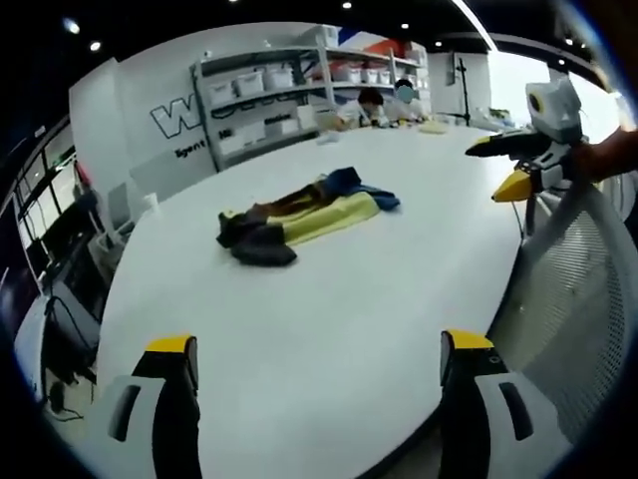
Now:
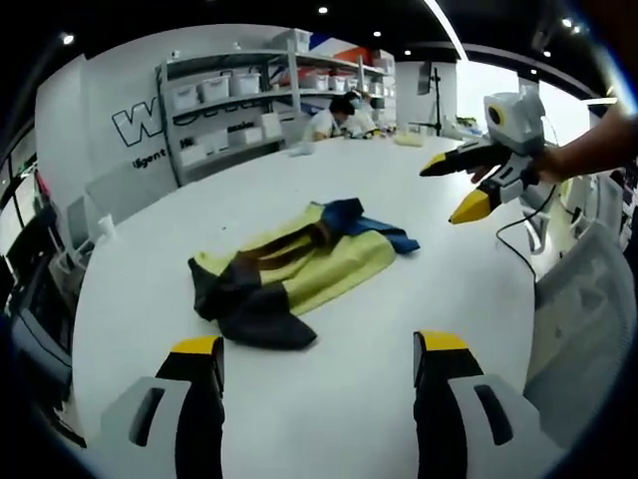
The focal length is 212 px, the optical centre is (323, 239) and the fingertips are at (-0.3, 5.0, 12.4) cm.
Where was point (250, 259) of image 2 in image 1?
[262, 208]
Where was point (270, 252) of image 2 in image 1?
[280, 206]
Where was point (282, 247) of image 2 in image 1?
[289, 202]
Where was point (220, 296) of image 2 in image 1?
[234, 228]
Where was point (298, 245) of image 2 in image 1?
[301, 201]
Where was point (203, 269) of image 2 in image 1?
[227, 217]
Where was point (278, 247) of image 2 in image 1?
[286, 202]
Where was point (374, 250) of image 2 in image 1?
[358, 205]
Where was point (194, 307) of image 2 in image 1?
[216, 238]
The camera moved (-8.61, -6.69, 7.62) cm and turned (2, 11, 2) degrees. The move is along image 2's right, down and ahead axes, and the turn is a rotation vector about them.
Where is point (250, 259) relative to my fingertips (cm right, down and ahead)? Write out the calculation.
Match in image 1: (262, 208)
Lens distortion: too large to triangulate
Depth: about 28.1 cm
Right of the camera: about -10.1 cm
Down from the camera: about 2.8 cm
From the fingertips = (right, down, depth) - fingertips = (-10.1, 2.8, 28.1) - (-0.3, 5.0, 12.4) = (-9.8, -2.2, 15.7) cm
Would closing now pinch that exact spot? no
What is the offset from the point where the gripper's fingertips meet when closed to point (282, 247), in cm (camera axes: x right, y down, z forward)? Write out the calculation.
Match in image 1: (289, 202)
Lens distortion: small
Without the rotation = (289, 202) rotated by (-2, -11, -2) degrees = (244, 210)
Parallax in x = 244 - 282 = -38 px
Pixels from centre = 244 - 323 = -79 px
Depth = (focal length * move right - pixels from centre * move ahead) / parallax = (212 * (-8.61) - (-79) * 7.62) / (-38) = (-1825.32 - (-601.98)) / (-38) = -1223.34 / (-38) = 32.2 cm
Right of the camera = (x - centre x) * depth / focal length = (282 - 323) * 32.2 / 212 = -6.2 cm
Down from the camera = (y - centre y) * depth / focal length = (247 - 239) * 32.2 / 212 = 1.2 cm
From the fingertips = (right, down, depth) - fingertips = (-6.2, 1.2, 32.2) - (-0.3, 5.0, 12.4) = (-5.9, -3.8, 19.8) cm
Would closing now pinch that exact spot? no
